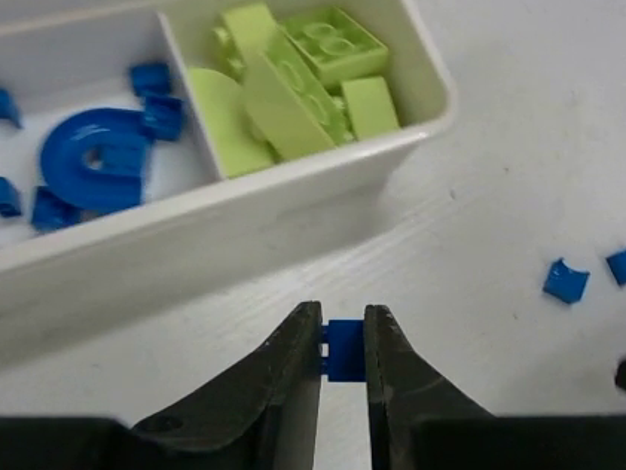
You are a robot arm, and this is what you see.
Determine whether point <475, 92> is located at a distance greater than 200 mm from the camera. Yes
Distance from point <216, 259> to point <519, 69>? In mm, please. 186 mm
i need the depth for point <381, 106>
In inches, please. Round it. 9 in
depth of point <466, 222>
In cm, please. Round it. 27 cm
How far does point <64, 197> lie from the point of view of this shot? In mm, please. 225 mm
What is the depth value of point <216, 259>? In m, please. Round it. 0.25 m
